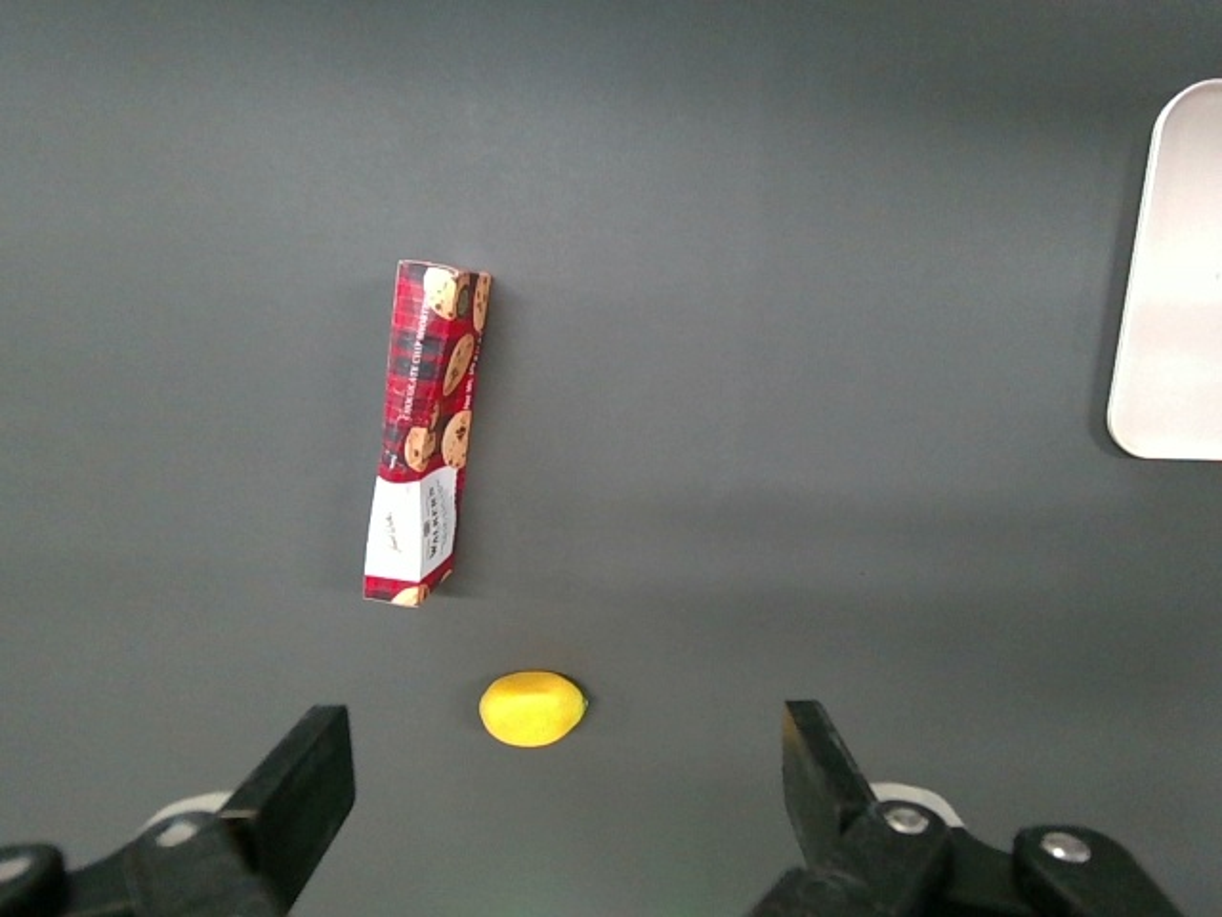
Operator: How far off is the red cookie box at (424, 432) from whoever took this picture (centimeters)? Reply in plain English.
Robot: Seen from the camera, the red cookie box at (424, 432) lies at a depth of 48.6cm.
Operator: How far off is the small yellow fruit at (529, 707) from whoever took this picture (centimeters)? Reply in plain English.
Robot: Seen from the camera, the small yellow fruit at (529, 707) lies at a depth of 56.1cm.
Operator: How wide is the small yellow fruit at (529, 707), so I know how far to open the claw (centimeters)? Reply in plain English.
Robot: The breadth of the small yellow fruit at (529, 707) is about 5.7cm.
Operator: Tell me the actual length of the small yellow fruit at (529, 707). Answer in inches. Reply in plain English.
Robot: The longest visible dimension of the small yellow fruit at (529, 707) is 3.3in.
